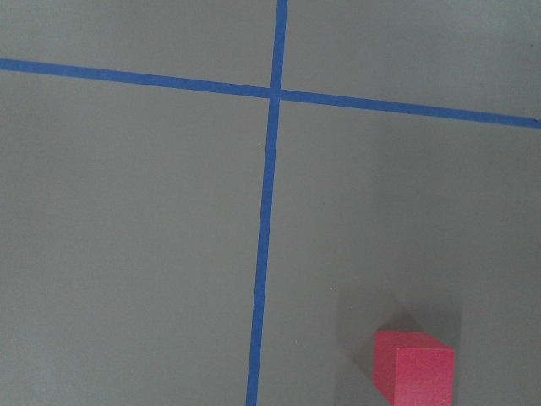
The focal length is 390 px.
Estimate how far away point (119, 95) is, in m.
0.350
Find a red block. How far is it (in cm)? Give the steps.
Position in the image: (414, 364)
Endpoints: (374, 367), (452, 371)
Apparent span = √((452 - 374)² + (371 - 367)²) = 78 px
Actual span ≈ 6.7 cm
Depth = focal length · actual span / apparent span = 390 · 6.7 / 78 = 33.5 cm
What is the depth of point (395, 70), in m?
0.378
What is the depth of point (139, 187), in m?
0.351
